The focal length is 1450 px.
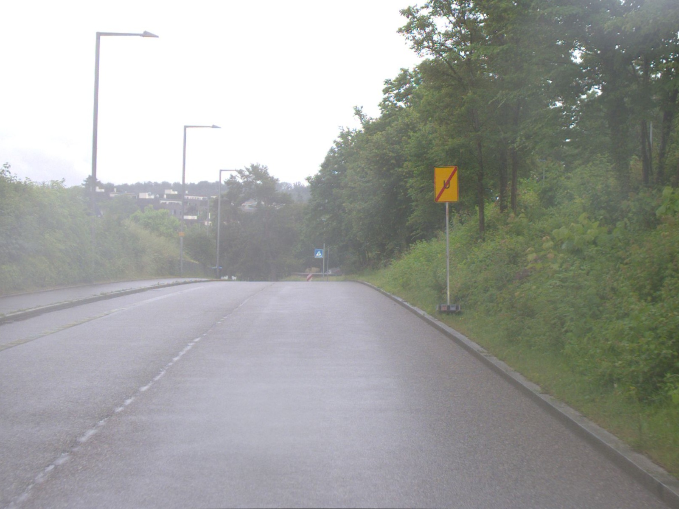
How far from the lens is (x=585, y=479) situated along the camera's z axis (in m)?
8.90

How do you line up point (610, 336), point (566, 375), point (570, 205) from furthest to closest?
point (570, 205), point (610, 336), point (566, 375)

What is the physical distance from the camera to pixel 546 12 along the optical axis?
23594 millimetres

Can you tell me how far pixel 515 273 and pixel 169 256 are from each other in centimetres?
4549

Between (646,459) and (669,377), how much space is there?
2.29 meters

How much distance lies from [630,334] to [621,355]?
14.2 inches

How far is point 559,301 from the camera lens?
17777 mm

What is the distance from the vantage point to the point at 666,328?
12.5 meters

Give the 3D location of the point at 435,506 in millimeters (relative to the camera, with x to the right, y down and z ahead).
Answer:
(528, 1374, 7990)

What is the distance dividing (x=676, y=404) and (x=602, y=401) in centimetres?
88

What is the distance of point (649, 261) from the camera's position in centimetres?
1529

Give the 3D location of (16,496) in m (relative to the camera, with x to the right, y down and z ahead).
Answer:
(-1.83, 1.37, 8.21)

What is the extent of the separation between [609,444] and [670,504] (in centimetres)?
215

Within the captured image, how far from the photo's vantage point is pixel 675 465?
28.9 feet

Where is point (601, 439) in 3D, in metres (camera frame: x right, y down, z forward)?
(1.87, 1.31, 10.43)

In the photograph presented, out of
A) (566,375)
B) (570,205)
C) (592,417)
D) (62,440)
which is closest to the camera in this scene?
(62,440)

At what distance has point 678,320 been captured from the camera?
39.6 ft

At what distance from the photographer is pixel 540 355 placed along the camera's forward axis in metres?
16.0

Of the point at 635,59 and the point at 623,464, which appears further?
the point at 635,59

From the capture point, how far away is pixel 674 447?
940cm

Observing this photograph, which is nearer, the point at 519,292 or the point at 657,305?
the point at 657,305

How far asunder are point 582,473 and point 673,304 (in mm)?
4489

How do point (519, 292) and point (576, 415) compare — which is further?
point (519, 292)
